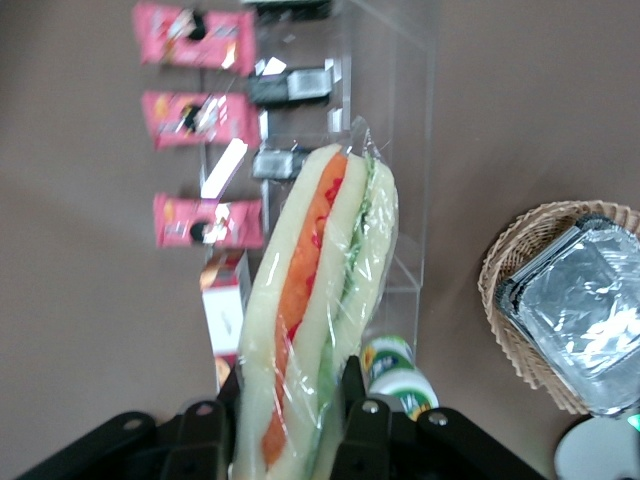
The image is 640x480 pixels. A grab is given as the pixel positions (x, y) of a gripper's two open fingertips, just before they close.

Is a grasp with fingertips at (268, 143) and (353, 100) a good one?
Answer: No

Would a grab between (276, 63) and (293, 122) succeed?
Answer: Yes

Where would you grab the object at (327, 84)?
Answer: [[289, 63], [294, 120]]

